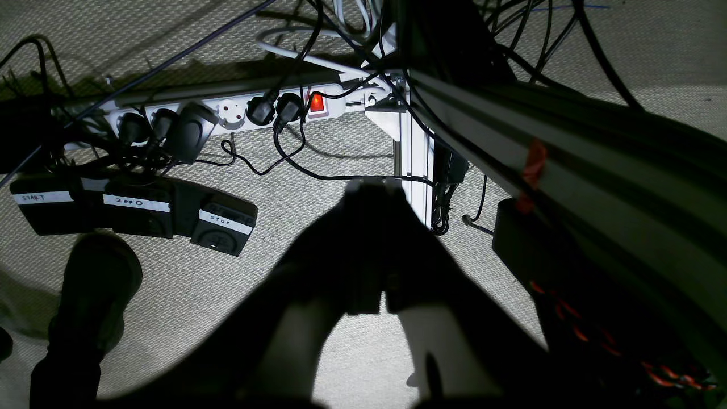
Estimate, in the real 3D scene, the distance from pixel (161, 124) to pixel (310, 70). 18.5 centimetres.
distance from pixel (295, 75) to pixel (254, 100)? 5.7 centimetres.
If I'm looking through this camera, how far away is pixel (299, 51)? 37.1 centimetres.
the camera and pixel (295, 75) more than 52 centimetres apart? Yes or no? No.
